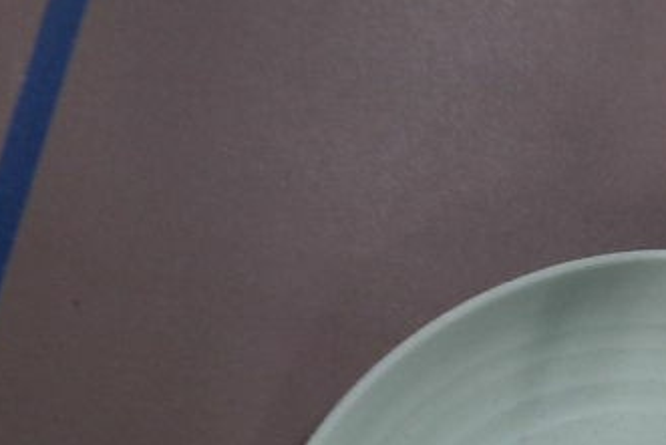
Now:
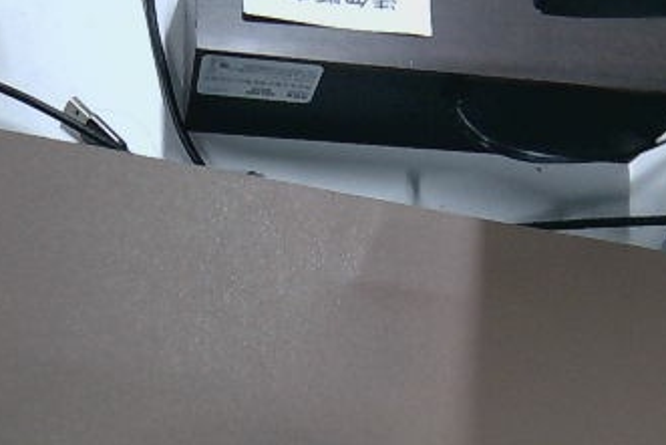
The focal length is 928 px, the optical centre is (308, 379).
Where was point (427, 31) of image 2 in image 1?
out of view
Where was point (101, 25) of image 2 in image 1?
out of view
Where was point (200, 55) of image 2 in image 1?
out of view
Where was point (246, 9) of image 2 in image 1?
out of view
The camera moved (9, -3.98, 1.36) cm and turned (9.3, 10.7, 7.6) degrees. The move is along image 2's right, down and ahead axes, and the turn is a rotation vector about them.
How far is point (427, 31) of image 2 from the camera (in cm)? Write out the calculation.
Same point in image 1: out of view, so can't triangulate
Depth ~ 38.4 cm
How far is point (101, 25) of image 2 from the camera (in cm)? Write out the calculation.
Same point in image 1: out of view, so can't triangulate
Depth ~ 41.7 cm
